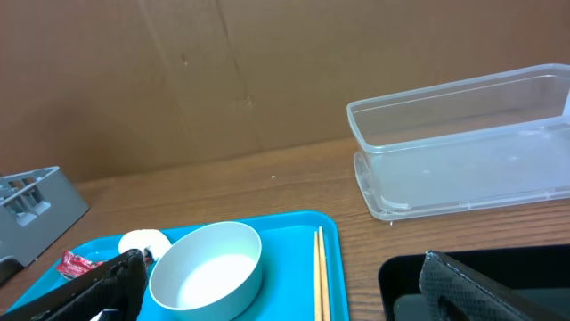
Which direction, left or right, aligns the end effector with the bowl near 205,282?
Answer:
Left.
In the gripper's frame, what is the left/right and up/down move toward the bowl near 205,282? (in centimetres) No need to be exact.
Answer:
9 centimetres left, 20 centimetres down.
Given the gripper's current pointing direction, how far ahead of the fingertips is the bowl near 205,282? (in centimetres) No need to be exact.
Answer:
17 centimetres.
